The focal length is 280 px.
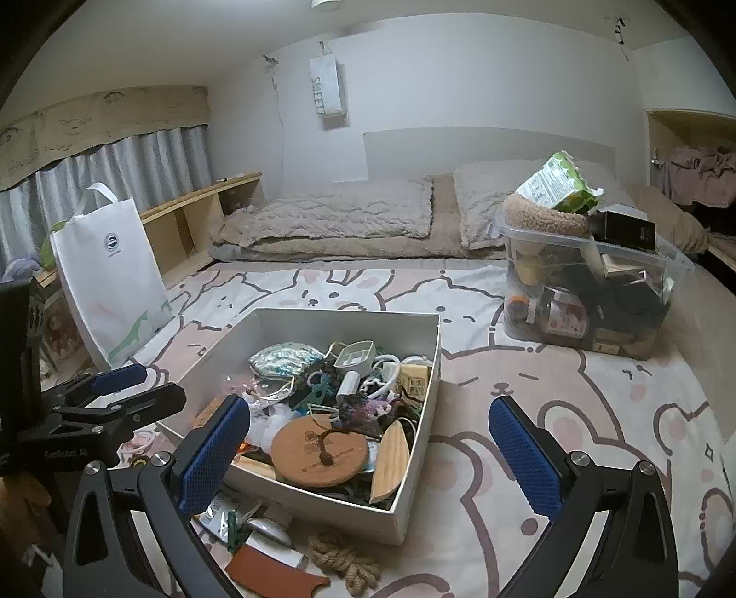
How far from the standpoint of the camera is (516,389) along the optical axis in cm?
37.2

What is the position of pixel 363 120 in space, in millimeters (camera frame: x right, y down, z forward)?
(-34, -847, 1014)

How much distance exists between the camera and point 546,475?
6.1cm

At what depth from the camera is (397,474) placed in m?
0.229

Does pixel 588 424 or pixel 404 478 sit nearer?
pixel 404 478

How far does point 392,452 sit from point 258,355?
23.8 centimetres

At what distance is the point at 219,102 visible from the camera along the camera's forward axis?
1040 millimetres

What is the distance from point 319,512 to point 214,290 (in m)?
0.789

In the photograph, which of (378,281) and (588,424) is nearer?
(588,424)

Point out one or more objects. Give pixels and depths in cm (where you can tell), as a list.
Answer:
- bed [529,391]: 36.2 cm
- clear plastic bin [594,285]
- white tote bag [111,272]
- coiled rope [345,559]

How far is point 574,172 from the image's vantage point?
31.3 centimetres

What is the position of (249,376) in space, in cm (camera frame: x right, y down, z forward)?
(-19.7, 9.8, 42.5)

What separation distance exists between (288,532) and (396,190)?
1022 mm

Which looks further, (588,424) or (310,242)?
(310,242)

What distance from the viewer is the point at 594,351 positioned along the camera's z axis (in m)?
0.391

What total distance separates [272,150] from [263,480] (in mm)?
1430

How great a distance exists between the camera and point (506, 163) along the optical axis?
2.800 feet

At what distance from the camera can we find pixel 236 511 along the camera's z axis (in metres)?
0.239
